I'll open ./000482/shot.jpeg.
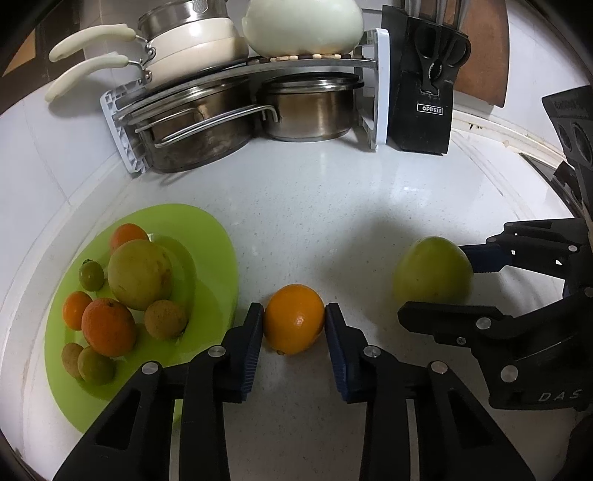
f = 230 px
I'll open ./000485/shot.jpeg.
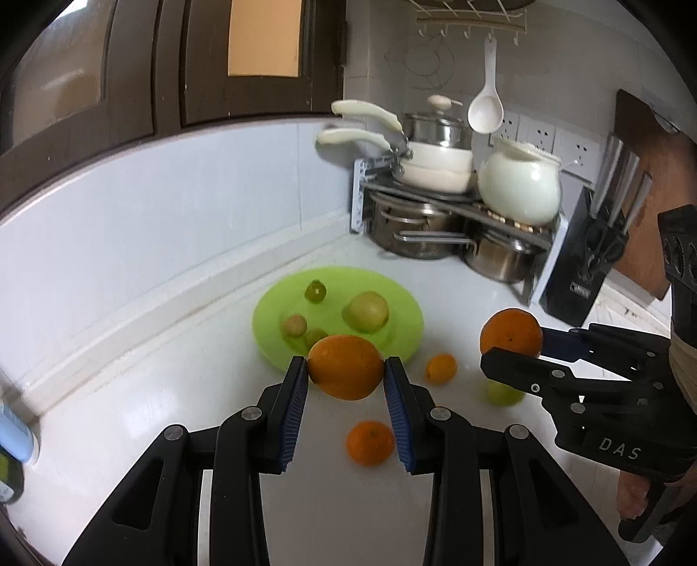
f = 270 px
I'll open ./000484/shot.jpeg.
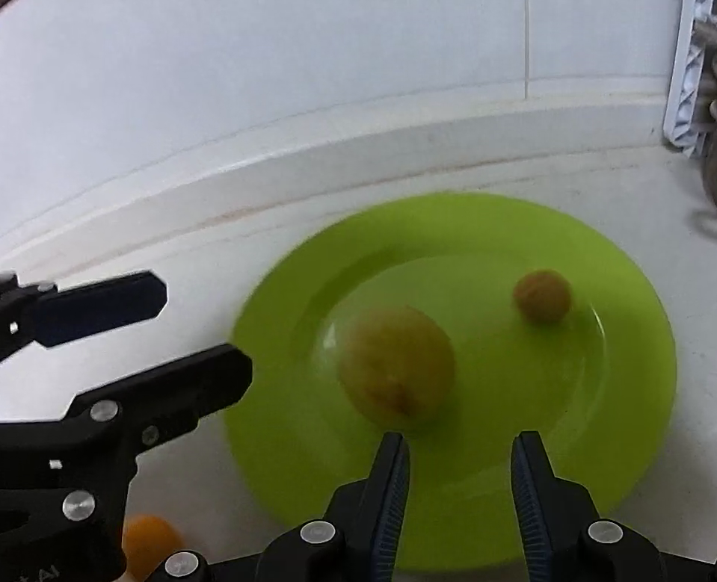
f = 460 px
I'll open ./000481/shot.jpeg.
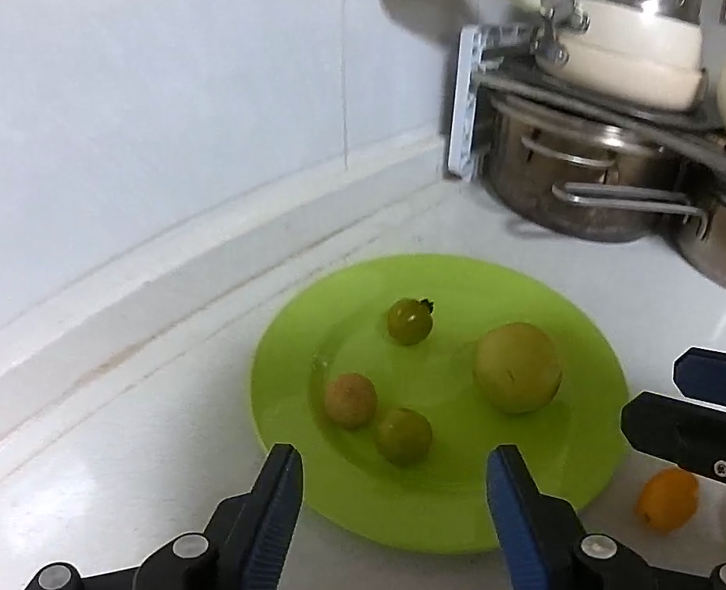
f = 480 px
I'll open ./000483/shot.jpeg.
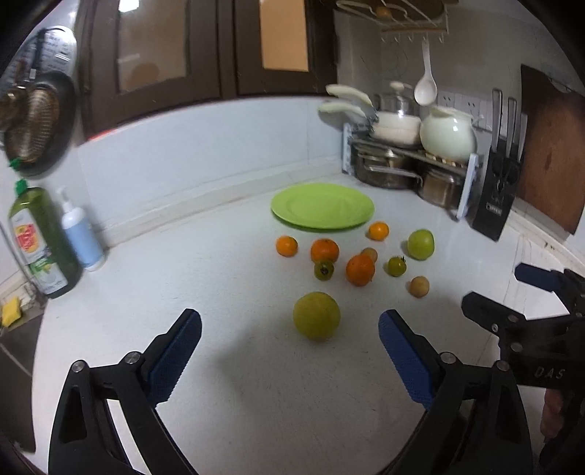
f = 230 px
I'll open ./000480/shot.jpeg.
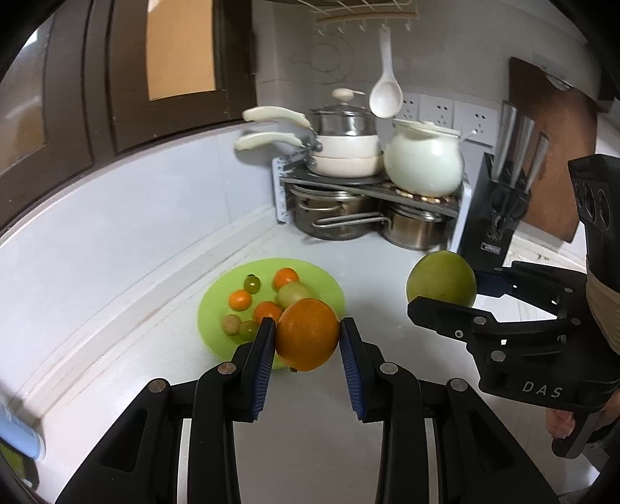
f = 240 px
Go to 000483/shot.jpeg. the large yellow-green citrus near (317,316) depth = 210 mm
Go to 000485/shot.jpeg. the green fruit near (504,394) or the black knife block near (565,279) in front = The green fruit
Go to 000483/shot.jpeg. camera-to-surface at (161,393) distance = 62 mm
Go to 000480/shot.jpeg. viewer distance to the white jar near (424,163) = 329 mm
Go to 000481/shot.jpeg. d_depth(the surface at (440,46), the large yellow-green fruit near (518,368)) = 186 mm
